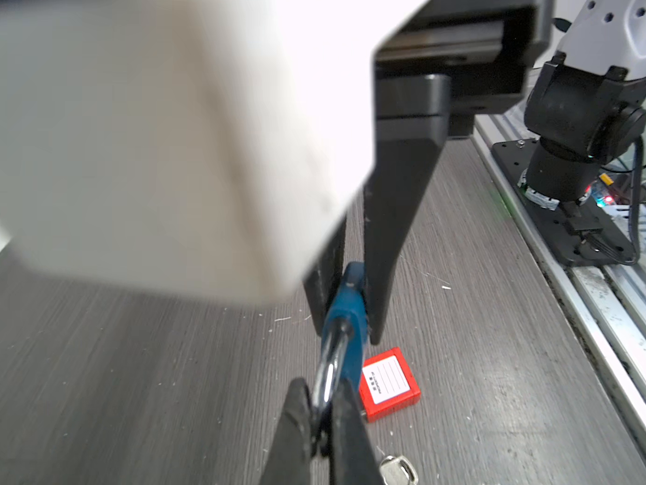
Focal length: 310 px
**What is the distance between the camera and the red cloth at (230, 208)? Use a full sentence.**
I can't see the red cloth here.

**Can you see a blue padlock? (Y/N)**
Y

